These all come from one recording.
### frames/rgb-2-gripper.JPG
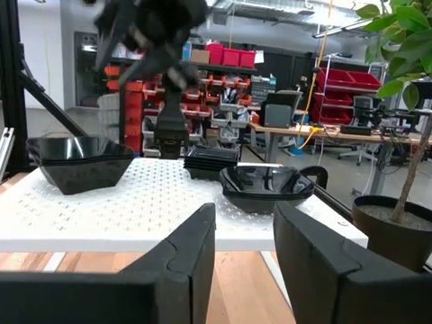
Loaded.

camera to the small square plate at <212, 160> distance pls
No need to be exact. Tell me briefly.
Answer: Estimated at 35 centimetres.
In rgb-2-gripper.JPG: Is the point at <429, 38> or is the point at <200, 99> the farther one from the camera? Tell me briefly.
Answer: I'd go with the point at <200, 99>.
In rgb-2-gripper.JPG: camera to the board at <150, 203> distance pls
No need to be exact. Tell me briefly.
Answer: Estimated at 27 centimetres.
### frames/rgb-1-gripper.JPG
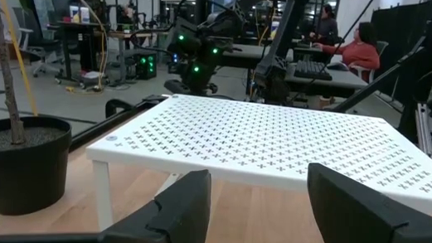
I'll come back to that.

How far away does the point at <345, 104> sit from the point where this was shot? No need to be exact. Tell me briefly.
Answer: Estimated at 71 centimetres.
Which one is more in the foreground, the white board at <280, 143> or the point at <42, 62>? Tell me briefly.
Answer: The white board at <280, 143>, by the look of it.
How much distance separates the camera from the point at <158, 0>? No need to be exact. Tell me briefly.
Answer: Roughly 403 centimetres.
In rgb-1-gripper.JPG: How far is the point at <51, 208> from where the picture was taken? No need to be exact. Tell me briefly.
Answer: Maybe 37 centimetres.
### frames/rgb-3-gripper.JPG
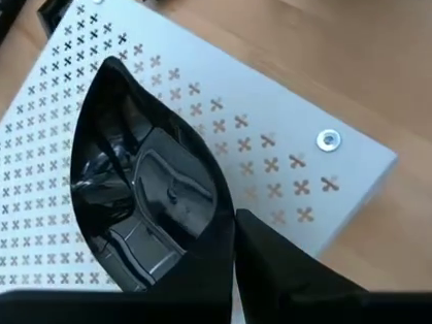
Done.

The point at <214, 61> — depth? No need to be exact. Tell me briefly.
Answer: 17 centimetres from the camera.
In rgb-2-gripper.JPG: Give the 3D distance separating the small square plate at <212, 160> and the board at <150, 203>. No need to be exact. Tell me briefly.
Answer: About 11 centimetres.
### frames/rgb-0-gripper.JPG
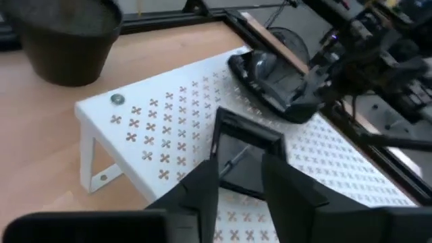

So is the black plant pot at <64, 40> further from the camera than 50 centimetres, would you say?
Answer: Nope.
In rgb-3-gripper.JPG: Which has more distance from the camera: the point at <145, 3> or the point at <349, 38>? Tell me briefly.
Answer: I think the point at <145, 3>.
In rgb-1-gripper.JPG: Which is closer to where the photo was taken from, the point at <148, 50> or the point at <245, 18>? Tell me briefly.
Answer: I'd say the point at <245, 18>.
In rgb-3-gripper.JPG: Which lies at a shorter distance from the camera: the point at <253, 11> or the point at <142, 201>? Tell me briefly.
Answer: The point at <142, 201>, I think.
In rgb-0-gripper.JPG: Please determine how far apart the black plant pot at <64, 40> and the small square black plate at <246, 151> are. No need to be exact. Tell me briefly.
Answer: About 22 centimetres apart.
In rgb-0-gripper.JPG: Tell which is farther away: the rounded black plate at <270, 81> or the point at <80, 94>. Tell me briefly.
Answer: The farther one is the point at <80, 94>.
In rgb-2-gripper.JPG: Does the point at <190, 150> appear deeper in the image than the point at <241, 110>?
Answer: Nope.
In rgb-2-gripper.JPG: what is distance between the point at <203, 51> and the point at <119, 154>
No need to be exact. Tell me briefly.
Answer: approx 191 centimetres
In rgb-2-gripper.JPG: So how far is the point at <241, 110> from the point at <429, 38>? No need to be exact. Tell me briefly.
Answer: It comes to 192 centimetres.
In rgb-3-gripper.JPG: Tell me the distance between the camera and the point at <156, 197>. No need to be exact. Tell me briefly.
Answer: I'd estimate 13 centimetres.
